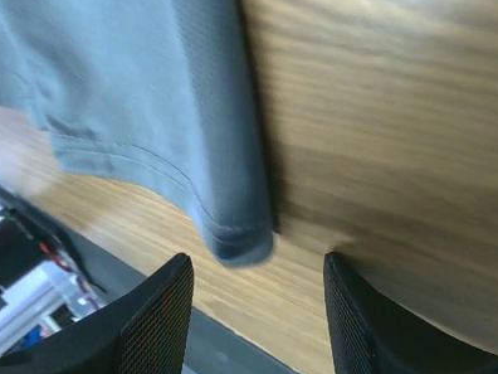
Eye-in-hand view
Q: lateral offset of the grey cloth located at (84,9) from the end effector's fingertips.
4.9 centimeters to the left
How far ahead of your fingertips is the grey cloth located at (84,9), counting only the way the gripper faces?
5.2 centimeters
